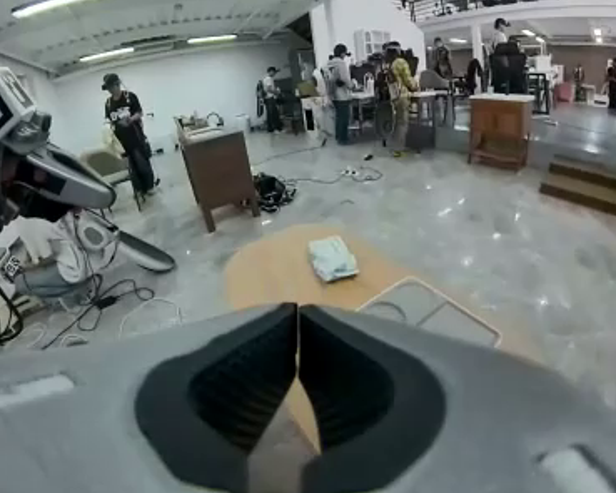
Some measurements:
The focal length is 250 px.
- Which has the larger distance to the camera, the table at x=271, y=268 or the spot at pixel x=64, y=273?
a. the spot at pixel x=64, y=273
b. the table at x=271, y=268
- a
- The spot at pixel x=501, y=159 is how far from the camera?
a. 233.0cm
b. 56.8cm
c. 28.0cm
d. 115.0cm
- a
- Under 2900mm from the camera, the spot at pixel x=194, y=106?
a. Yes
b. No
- b
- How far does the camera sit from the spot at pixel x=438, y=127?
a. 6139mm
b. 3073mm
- b
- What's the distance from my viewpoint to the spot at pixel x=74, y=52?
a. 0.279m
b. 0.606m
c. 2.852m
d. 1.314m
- c
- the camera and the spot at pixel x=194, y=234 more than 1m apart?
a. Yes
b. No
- a
